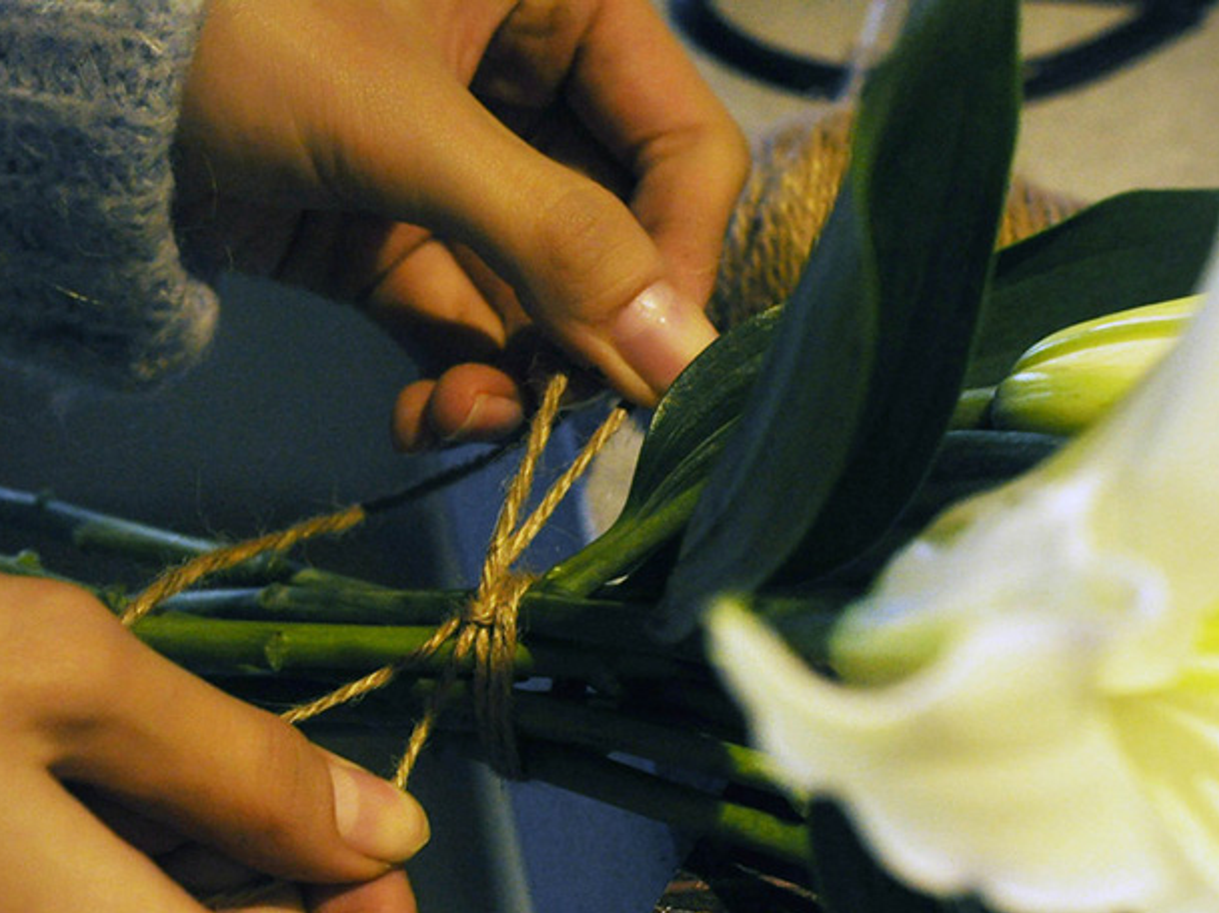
Query: Camera-to-lily petal @ x=967, y=765 range?
A: 46 mm
B: 98 mm
C: 450 mm
D: 210 mm
Result: D
Query: what is distance between the lily petal @ x=967, y=765 and the spot at x=1121, y=605
A: 26 mm
B: 45 mm
Result: A
Query: what depth is the spot at x=1215, y=455 at
A: 120 mm
B: 203 mm
Result: B
